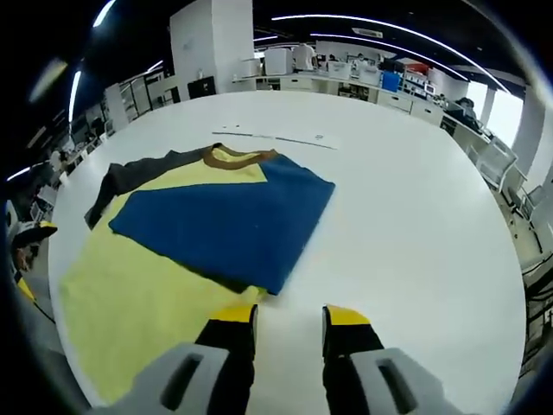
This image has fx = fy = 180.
Prompt: How far away does the spot at [373, 112] sit from the point where this was shot? A rough figure will do.
Response: 0.51 m

Prompt: At what distance from the camera does the spot at [386, 213] appear? A rough figure will do.
Response: 0.20 m

Prompt: Has the spot at [277, 309] got more than 0.3 m of space between it and the camera?
Response: no

Prompt: If I'm looking through this camera, how far away is the spot at [424, 156]? A rough figure will do.
Response: 0.30 m

Prompt: Of the spot at [218, 299] and the spot at [176, 158], is the latter farther from the camera?
Response: yes

Prompt: What's the depth to the spot at [185, 92]? A rough figure will do.
Response: 2.07 m

